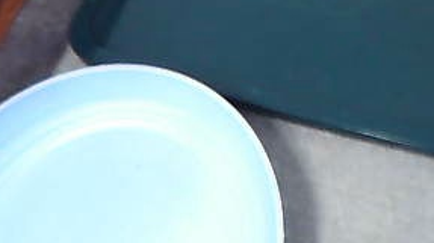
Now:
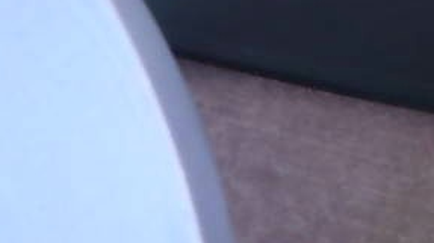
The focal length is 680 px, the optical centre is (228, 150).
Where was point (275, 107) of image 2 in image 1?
[279, 144]
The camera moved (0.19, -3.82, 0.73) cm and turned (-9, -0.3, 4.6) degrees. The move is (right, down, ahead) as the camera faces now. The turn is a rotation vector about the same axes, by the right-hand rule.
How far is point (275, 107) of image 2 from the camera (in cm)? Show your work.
Same point in image 1: (279, 144)
Lens distortion: small
Without the rotation = (279, 144) rotated by (9, 0.3, -4.6) degrees = (278, 32)
Disparity in y = 32 - 107 = -75 px
Pixels from centre = 32 - 150 = -118 px
Depth = (focal length * move down - pixels from centre * move ahead) / disparity = (680 * (-3.82) - (-118) * 0.73) / (-75) = (-2597.6 - (-86.14)) / (-75) = -2511.46 / (-75) = 33.5 cm
